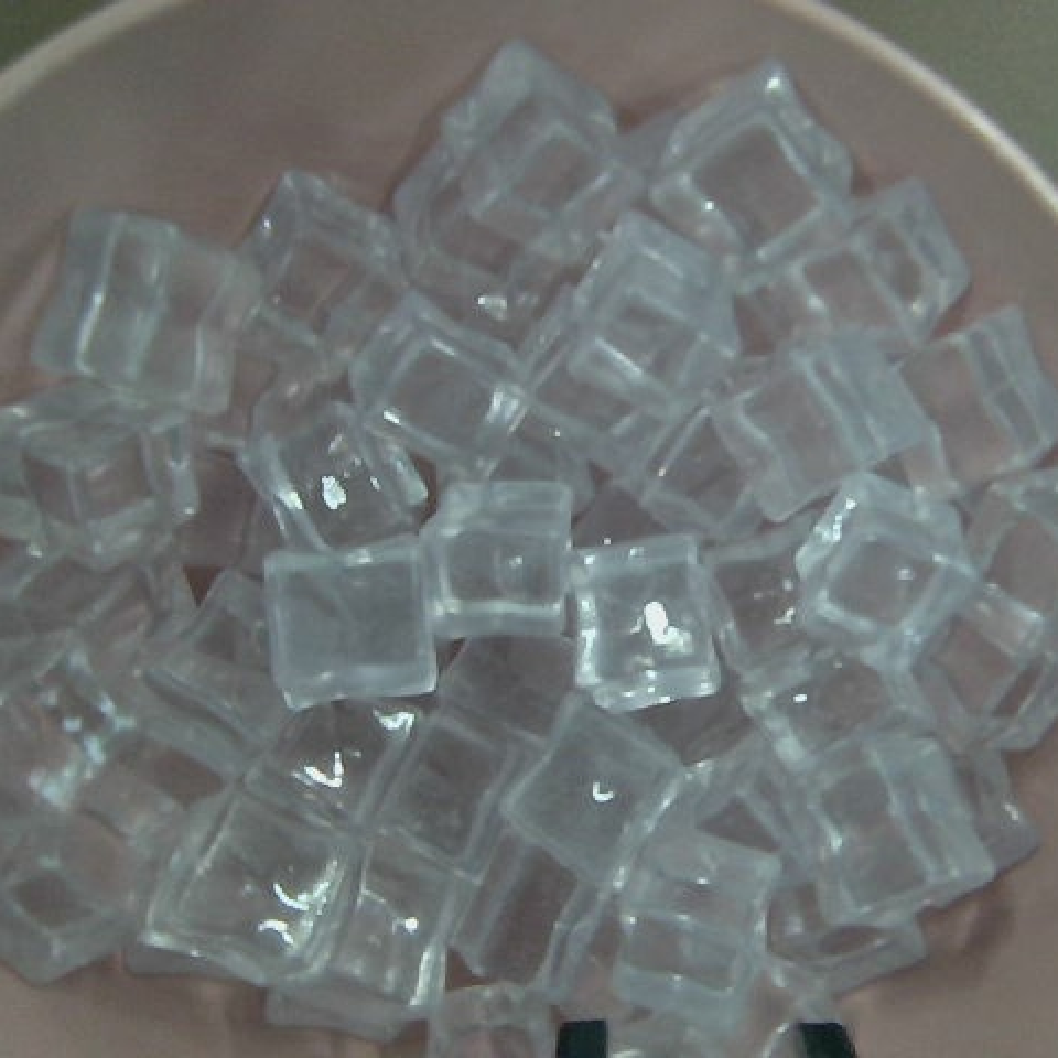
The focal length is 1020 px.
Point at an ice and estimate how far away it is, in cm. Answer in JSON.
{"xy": [153, 303], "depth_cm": 14.7}
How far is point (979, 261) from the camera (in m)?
0.167
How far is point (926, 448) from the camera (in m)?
0.171
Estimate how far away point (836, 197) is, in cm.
16.5
